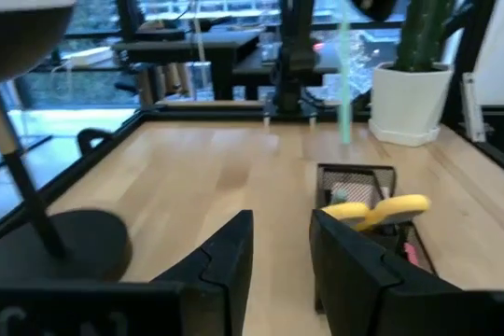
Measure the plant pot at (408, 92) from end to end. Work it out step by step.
True size ≈ 13.6 cm
Endpoints: (406, 144), (413, 73)
Apparent size = √((413 - 406)² + (144 - 73)²) = 71 px
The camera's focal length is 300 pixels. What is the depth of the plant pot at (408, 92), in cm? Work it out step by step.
Depth = focal length · true size / apparent size = 300 · 13.6 / 71 = 57.5 cm
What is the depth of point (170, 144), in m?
0.637
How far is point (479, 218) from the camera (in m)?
0.395
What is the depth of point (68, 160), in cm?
239.5
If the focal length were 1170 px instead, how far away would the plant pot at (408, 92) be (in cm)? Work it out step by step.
Depth = focal length · true size / apparent size = 1170 · 13.6 / 71 = 224.1 cm
